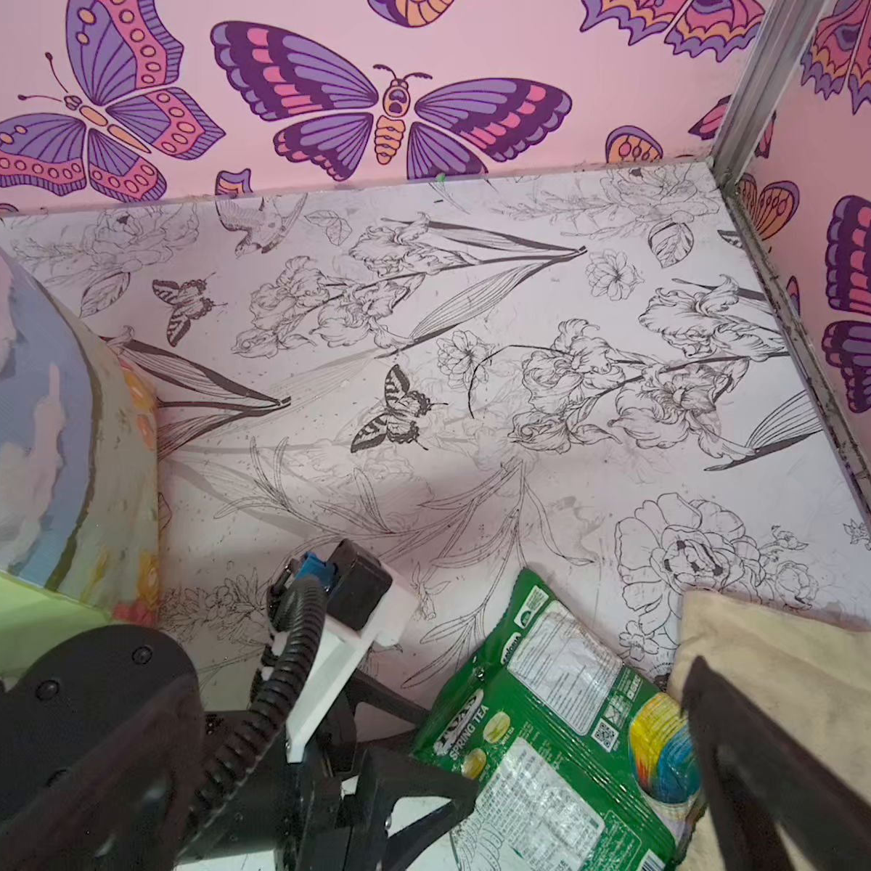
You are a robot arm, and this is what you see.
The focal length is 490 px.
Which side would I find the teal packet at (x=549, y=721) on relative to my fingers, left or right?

Right, judging by the image.

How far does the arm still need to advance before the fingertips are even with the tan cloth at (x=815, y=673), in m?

0.155 meters along the approach axis.

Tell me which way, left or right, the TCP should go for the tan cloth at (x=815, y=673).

That's right.

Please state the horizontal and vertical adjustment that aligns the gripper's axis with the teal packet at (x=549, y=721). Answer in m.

Move the gripper 0.063 meters right and 0.191 meters down.

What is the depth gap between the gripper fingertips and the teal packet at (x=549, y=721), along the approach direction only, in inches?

5.0 inches along the approach axis.

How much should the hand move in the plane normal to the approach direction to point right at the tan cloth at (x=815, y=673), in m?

To center the tan cloth at (x=815, y=673) on the tool axis, the gripper moves 0.237 meters right and 0.184 meters down.

